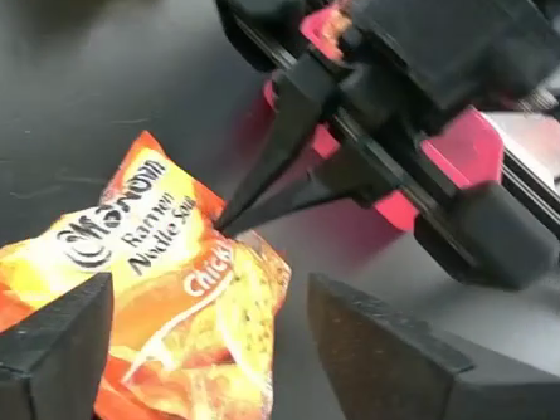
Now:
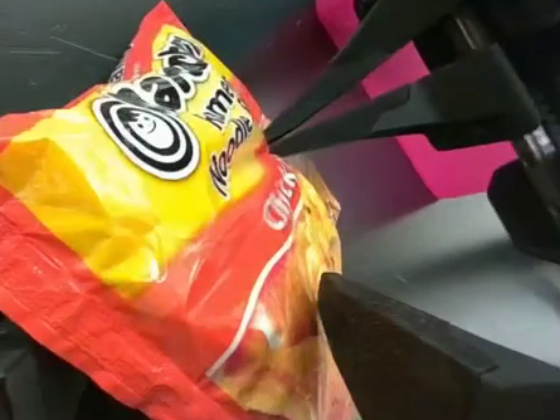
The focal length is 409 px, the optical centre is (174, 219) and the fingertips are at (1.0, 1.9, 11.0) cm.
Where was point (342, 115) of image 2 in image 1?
[270, 198]
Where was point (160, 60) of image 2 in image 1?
[124, 186]
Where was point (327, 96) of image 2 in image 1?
[255, 187]
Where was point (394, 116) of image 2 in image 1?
[303, 195]
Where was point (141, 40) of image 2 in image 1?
[123, 167]
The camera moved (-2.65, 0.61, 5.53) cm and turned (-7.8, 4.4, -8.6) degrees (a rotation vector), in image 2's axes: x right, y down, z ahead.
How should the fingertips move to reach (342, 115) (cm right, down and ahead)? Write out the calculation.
Match in image 1: (270, 198)
Lens distortion: small
Without the rotation = (270, 198) rotated by (7.8, -4.4, 8.6) degrees = (245, 155)
Disparity in x = 245 - 342 = -97 px
Pixels from centre = 245 - 174 = 71 px
Depth = (focal length · move right - pixels from centre · move ahead) / disparity = (409 · (-2.65) - 71 · 5.53) / (-97) = (-1083.85 - 392.63) / (-97) = -1476.48 / (-97) = 15.2 cm
Right of the camera = (x - centre x) · depth / focal length = (342 - 174) · 15.2 / 409 = 6.2 cm
Down from the camera = (y - centre y) · depth / focal length = (115 - 219) · 15.2 / 409 = -3.9 cm
From the fingertips = (right, down, depth) - fingertips = (6.2, -3.9, 15.2) - (1.0, 1.9, 11.0) = (5.2, -5.8, 4.2) cm
Between the fingers? no
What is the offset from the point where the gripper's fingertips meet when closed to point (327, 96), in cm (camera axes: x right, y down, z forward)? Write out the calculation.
Match in image 1: (255, 187)
Lens distortion: small
Without the rotation = (255, 187) rotated by (7.8, -4.4, 8.6) degrees = (232, 141)
Disparity in x = 232 - 327 = -95 px
Pixels from centre = 232 - 174 = 58 px
Depth = (focal length · move right - pixels from centre · move ahead) / disparity = (409 · (-2.65) - 58 · 5.53) / (-95) = (-1083.85 - 320.74) / (-95) = -1404.59 / (-95) = 14.8 cm
Right of the camera = (x - centre x) · depth / focal length = (327 - 174) · 14.8 / 409 = 5.5 cm
Down from the camera = (y - centre y) · depth / focal length = (96 - 219) · 14.8 / 409 = -4.5 cm
From the fingertips = (right, down, depth) - fingertips = (5.5, -4.5, 14.8) - (1.0, 1.9, 11.0) = (4.5, -6.4, 3.8) cm
Between the fingers? no
